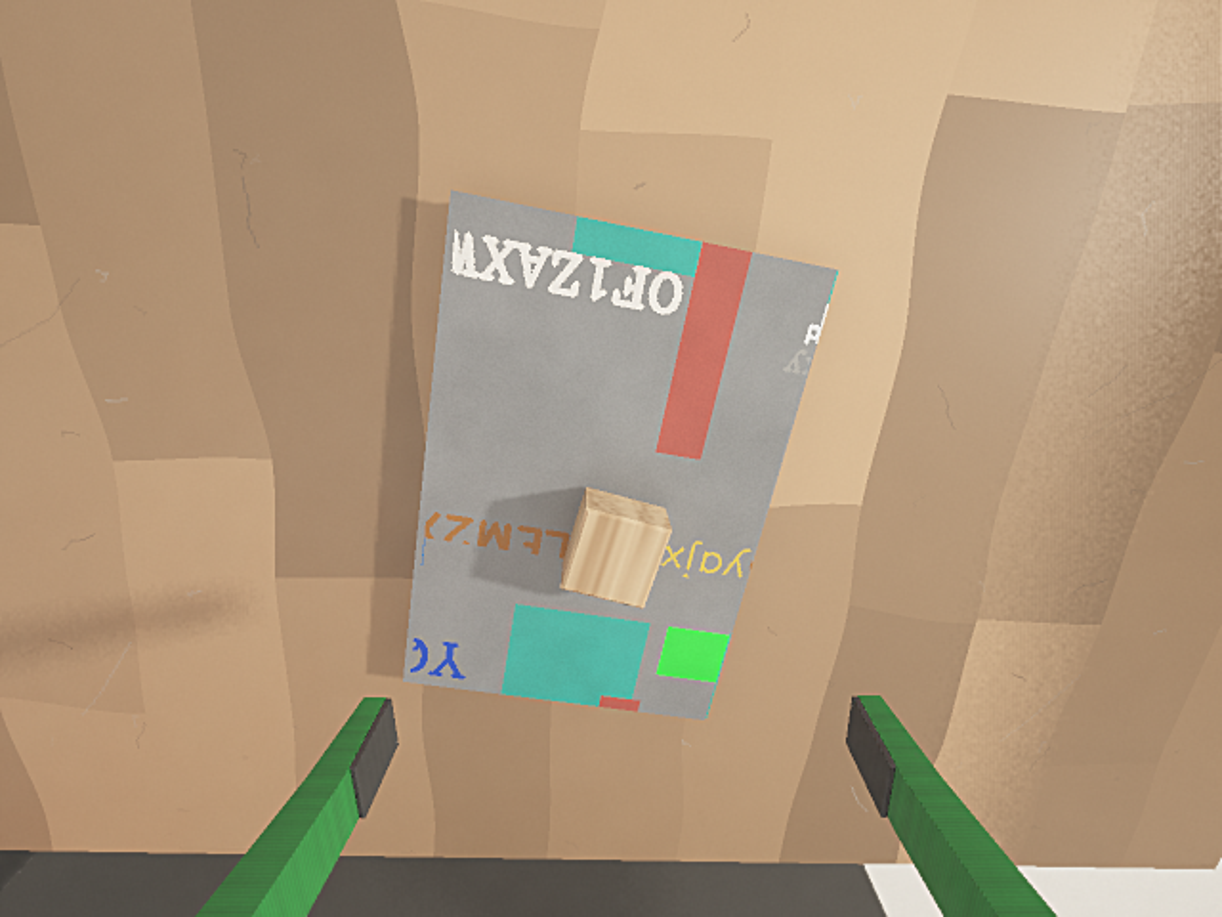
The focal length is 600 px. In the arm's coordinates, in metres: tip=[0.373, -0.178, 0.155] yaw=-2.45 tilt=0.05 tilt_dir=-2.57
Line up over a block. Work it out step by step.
Block: at (615, 549)
Spot straight below the gripper: (609, 557)
Error right in the picture ~ 0.003 m
Error up in the picture ~ 0.003 m
Picture right, in the arm's axes = (cos(yaw), sin(yaw)) = (cos(-2.45), sin(-2.45)) = (-0.770, -0.638)
Picture up, in the arm's axes = (-sin(yaw), cos(yaw)) = (0.638, -0.770)
Move = error right * picture right + error up * picture up = 0.003 * (-0.770, -0.638) + 0.003 * (0.638, -0.770) = (0.000, -0.004) m
Goal = tip + move = (0.373, -0.178) + (0.000, -0.004) = (0.373, -0.182) m
Length of the move = sqrt(0.000**2 + (-0.004)**2) = 0.004 m
Lined up before the move (within 0.02 m)? 0.004 < 0.02, so yes
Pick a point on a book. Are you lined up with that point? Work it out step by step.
Book: at (606, 409)
Spot straight below the gripper: (609, 557)
Error right in the picture ~ 0.000 m
Error up in the picture ~ 0.043 m
Picture right, in the arm's axes = (cos(yaw), sin(yaw)) = (cos(-2.45), sin(-2.45)) = (-0.770, -0.638)
Picture up, in the arm's axes = (-sin(yaw), cos(yaw)) = (0.638, -0.770)
Move = error right * picture right + error up * picture up = 0.000 * (-0.770, -0.638) + 0.043 * (0.638, -0.770) = (0.027, -0.033) m
Goal = tip + move = (0.373, -0.178) + (0.027, -0.033) = (0.400, -0.211) m
Length of the move = sqrt(0.027**2 + (-0.033)**2) = 0.043 m
Lined up (within 0.02 m)? 0.043 >= 0.02, so no
